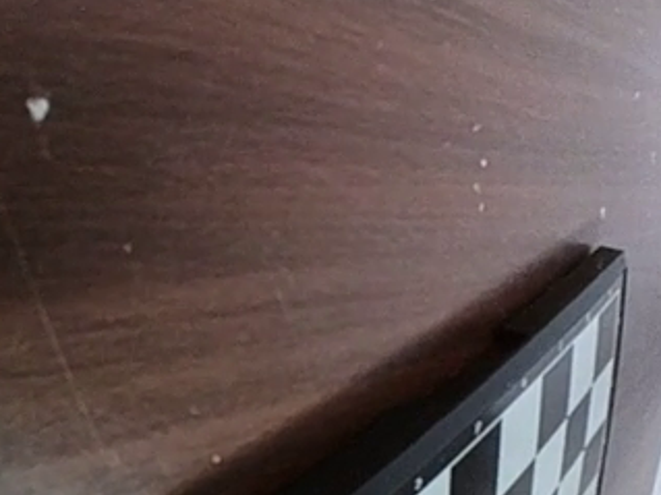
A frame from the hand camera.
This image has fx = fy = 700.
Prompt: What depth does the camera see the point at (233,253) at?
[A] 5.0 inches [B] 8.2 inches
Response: A

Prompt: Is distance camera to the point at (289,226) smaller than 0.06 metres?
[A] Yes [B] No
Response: B

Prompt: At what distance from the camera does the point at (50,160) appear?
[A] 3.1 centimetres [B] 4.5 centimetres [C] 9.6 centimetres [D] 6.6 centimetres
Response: C

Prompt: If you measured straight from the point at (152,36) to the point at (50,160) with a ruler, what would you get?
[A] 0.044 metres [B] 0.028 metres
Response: B

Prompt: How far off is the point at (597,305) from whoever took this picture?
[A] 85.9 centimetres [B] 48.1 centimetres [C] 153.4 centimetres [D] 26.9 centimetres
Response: D

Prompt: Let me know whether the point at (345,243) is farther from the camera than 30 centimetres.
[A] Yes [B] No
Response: B

